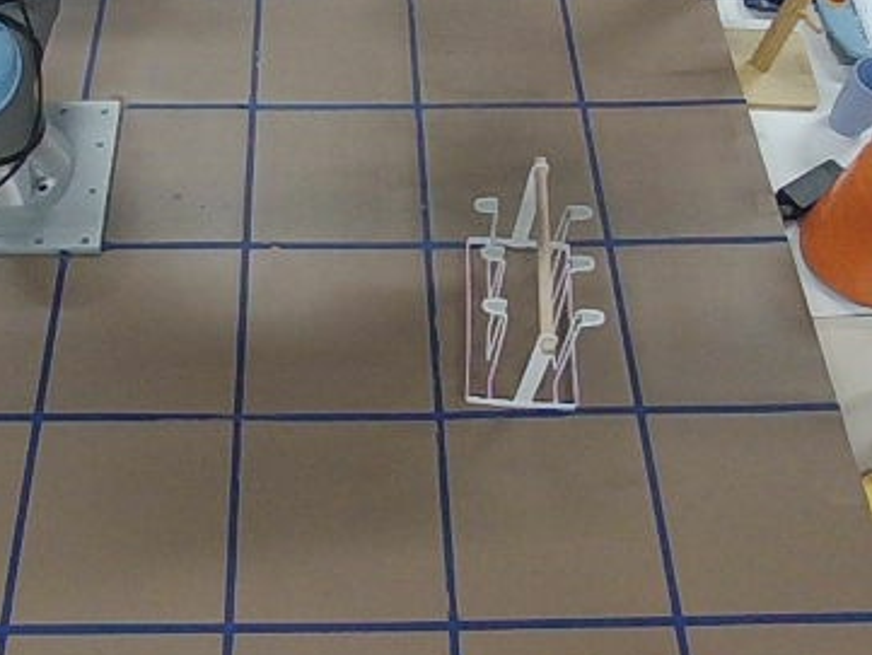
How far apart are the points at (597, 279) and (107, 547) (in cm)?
68.1
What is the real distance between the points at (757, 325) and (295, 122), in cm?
67.1
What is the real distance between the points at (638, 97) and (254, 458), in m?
0.763
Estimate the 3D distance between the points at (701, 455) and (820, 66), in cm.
76.0
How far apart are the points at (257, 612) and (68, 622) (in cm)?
20.1
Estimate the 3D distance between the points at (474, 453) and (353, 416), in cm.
14.7
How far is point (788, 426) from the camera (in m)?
1.049
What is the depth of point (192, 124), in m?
1.283
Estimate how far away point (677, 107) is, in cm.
129.5
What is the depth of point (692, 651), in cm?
92.7
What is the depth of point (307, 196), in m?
1.219
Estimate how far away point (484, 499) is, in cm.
100.9
